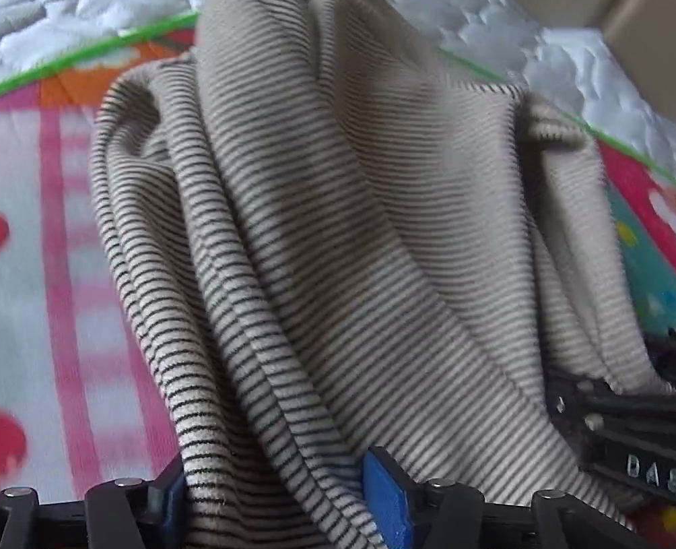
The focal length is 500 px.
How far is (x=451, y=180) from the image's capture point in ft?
0.71

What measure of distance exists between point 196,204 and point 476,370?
0.346 feet

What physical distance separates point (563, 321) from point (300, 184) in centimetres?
11.9

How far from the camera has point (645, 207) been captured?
0.34 meters

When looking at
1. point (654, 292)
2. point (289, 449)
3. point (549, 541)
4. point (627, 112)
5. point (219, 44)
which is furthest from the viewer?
point (627, 112)

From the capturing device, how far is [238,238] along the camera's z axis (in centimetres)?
14.5

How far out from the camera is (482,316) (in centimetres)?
18.5

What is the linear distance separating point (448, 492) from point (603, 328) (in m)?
0.13

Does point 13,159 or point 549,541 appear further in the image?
point 13,159

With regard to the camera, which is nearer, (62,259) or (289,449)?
(289,449)

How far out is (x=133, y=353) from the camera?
159mm

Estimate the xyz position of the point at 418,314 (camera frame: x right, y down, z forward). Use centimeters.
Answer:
(2.7, 1.3, 16.9)

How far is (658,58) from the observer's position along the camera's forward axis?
489 millimetres

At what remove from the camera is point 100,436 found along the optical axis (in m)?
0.14

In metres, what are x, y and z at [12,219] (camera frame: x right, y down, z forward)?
(-0.127, -0.026, 0.169)

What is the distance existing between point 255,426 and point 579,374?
0.419ft

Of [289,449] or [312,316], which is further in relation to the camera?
[312,316]

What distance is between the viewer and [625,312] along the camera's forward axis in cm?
19.0

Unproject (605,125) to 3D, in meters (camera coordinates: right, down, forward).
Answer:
(0.255, -0.147, 0.418)

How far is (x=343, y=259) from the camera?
165 millimetres

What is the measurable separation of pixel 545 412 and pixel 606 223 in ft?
0.33

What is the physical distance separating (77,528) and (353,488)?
0.242 ft

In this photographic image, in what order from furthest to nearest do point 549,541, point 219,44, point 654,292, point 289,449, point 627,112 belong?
1. point 627,112
2. point 654,292
3. point 219,44
4. point 289,449
5. point 549,541
